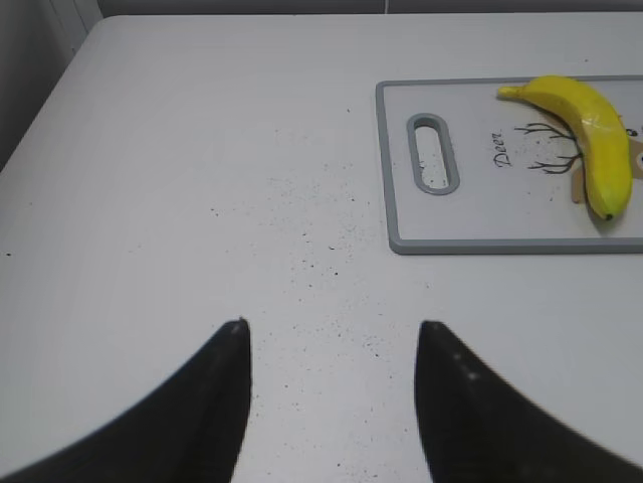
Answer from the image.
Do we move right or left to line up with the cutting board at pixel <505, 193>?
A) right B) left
A
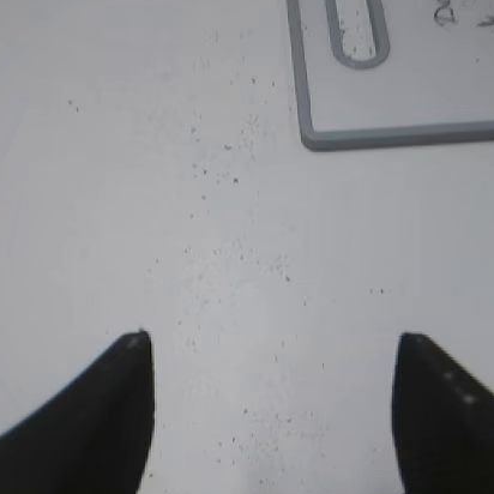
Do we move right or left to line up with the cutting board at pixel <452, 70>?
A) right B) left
A
